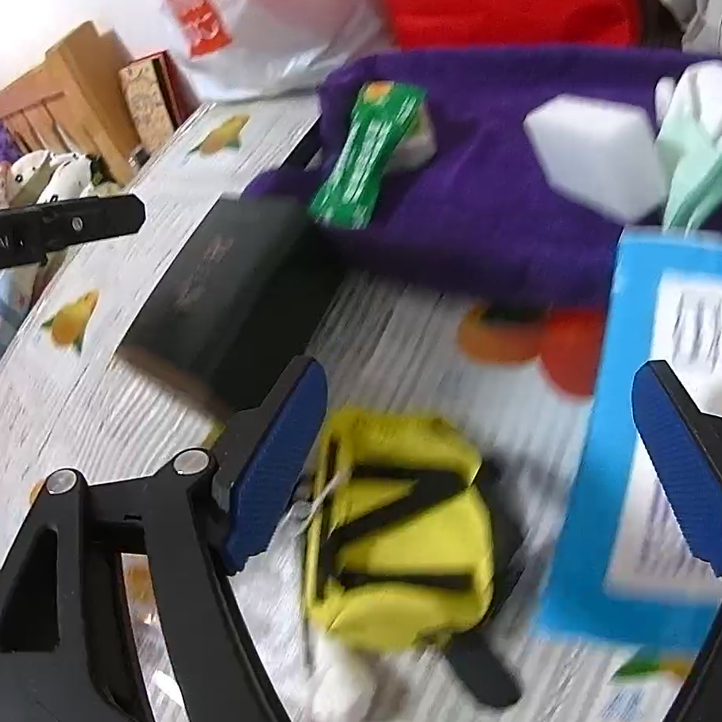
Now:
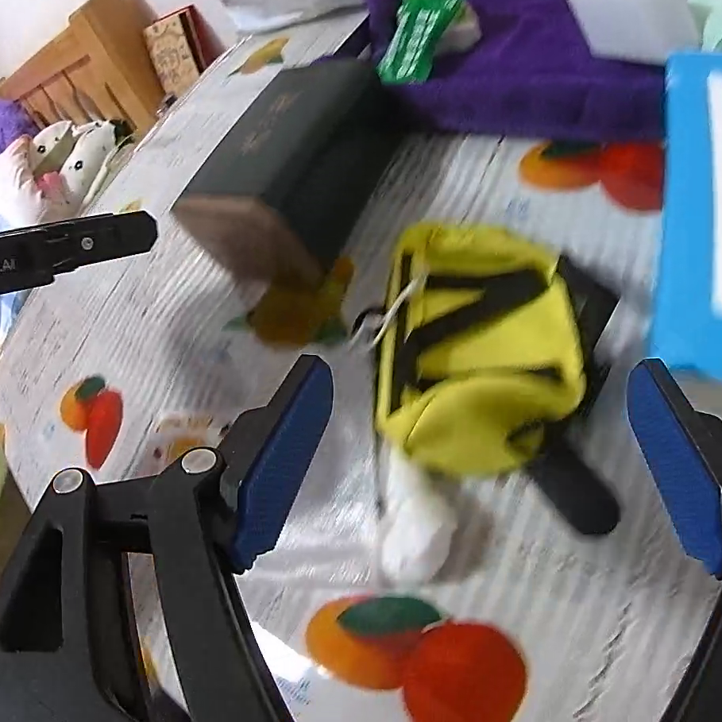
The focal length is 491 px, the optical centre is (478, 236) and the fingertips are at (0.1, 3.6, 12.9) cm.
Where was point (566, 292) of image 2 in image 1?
[486, 498]
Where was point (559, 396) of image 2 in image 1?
[468, 607]
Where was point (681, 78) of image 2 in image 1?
[629, 280]
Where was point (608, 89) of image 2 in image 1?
[555, 261]
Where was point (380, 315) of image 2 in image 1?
[307, 504]
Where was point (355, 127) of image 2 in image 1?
[291, 273]
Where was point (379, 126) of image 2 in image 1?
[318, 266]
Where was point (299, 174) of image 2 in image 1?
[231, 339]
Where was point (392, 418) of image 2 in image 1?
[317, 607]
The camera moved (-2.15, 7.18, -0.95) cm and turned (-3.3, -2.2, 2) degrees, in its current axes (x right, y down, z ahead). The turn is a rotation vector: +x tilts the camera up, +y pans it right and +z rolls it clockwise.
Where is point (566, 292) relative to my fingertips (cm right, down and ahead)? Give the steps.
Match in image 1: (486, 498)
Lens distortion: too large to triangulate
Depth ≈ 19.0 cm
Right of the camera = (x − centre x) × depth / focal length = (566 − 478) × 19.0 / 491 = 3.4 cm
Down from the camera = (y − centre y) × depth / focal length = (292 − 236) × 19.0 / 491 = 2.2 cm
Offset = (right, down, depth) − fingertips = (3.4, 2.2, 19.0) − (0.1, 3.6, 12.9) = (3.3, -1.4, 6.1) cm
Would the fingertips close on that exact spot? no
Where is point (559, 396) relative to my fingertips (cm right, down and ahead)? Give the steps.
Match in image 1: (468, 607)
Lens distortion: too large to triangulate
Depth ≈ 15.3 cm
Right of the camera ≈ 2.6 cm
Down from the camera ≈ 5.2 cm
Offset = (right, down, depth) − fingertips = (2.6, 5.2, 15.3) − (0.1, 3.6, 12.9) = (2.5, 1.6, 2.4) cm
Would the fingertips close on that exact spot? no
